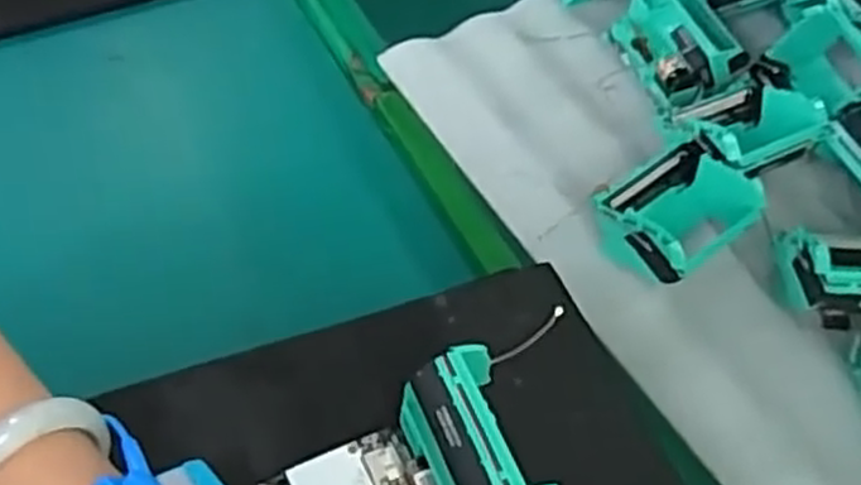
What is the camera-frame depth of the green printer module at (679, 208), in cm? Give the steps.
Opposite edges: (613, 255), (738, 161)
Physical span parallel to the image plane ≈ 8.3 cm
Span in the image = √((738 − 613)² + (255 − 161)²) = 156 px
Focal length ≈ 920 px
Distance = focal length × physical span / span in the image = 920 × 8.3 / 156 = 48.9 cm
